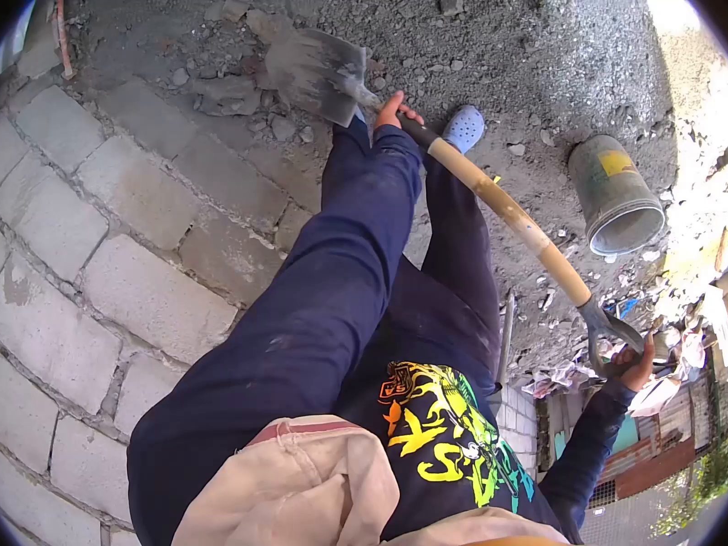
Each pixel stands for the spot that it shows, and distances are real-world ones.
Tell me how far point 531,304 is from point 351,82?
1590 mm

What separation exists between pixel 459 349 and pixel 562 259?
0.238 metres

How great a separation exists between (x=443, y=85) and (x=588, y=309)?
773 millimetres

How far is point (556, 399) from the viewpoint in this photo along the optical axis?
9.196 feet

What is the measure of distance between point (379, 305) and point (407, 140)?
29.4cm

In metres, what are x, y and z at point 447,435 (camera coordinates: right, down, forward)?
(0.063, 0.122, 0.179)

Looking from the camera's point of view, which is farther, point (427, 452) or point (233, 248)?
point (233, 248)

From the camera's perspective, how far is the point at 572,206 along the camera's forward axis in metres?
0.916

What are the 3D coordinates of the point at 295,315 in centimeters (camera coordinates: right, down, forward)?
(-4.9, 3.0, 19.4)

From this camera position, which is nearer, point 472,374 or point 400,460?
point 400,460

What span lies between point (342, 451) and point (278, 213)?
841mm

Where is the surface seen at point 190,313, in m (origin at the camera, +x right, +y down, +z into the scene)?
(-0.408, 0.094, 0.564)

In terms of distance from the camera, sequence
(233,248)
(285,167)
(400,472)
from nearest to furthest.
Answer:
(400,472) < (233,248) < (285,167)

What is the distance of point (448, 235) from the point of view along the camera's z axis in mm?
596

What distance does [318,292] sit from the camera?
0.214 m

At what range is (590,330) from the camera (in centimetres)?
34.2

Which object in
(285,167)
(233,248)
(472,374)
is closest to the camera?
(472,374)

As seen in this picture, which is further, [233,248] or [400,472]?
[233,248]

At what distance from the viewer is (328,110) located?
583 millimetres

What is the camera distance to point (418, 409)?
0.643 ft

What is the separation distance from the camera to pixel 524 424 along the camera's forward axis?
7.617 ft

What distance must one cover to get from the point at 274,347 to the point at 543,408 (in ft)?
13.865

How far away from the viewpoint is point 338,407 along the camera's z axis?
207 millimetres
